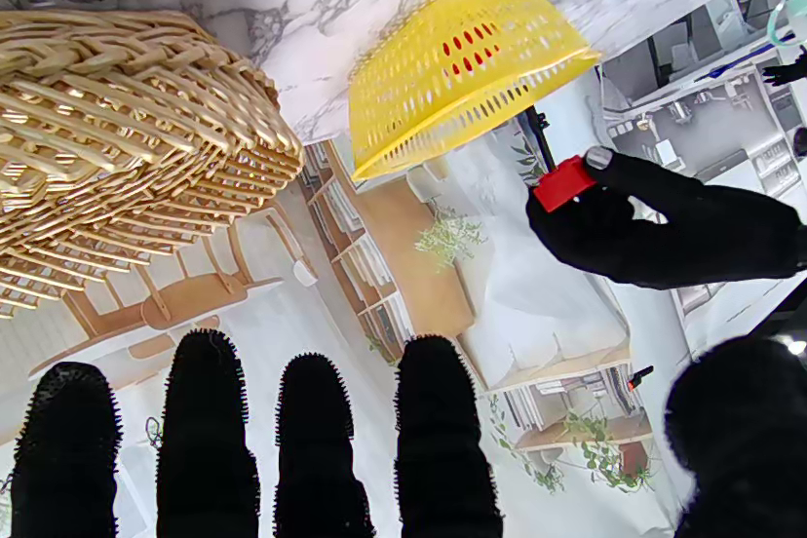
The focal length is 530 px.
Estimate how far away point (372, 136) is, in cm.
36.1
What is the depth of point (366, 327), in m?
1.002
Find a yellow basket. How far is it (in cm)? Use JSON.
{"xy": [485, 50], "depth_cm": 31.2}
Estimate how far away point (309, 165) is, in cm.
101.9
